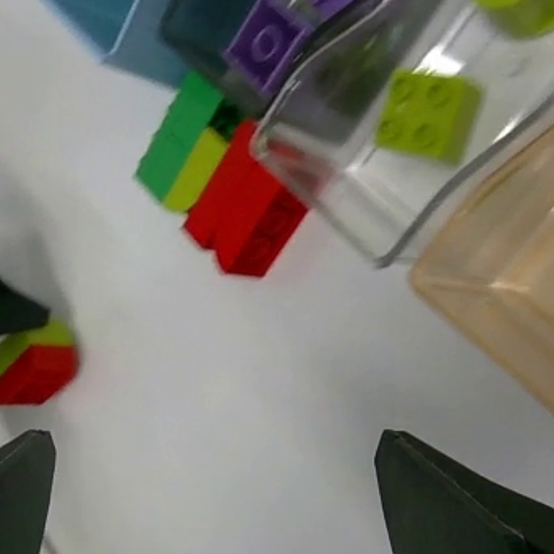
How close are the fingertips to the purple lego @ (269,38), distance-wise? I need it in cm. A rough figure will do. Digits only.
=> 20
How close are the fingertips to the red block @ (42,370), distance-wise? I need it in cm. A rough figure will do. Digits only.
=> 28
